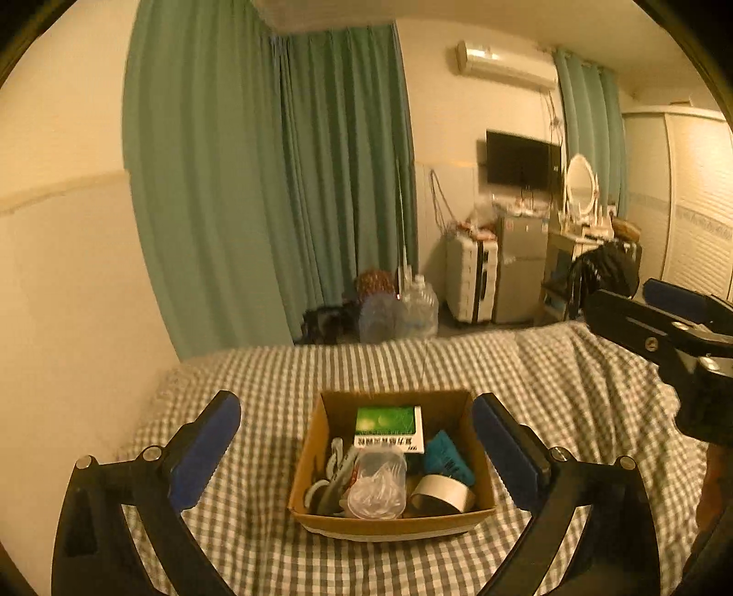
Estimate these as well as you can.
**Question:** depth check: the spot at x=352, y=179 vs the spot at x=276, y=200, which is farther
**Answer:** My answer is the spot at x=352, y=179.

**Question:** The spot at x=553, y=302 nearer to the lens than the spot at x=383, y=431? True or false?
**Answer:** false

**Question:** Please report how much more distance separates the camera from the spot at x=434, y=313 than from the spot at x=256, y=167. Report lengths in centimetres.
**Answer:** Around 38 cm deeper.

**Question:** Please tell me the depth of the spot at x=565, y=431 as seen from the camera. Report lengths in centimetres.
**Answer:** 35 cm.

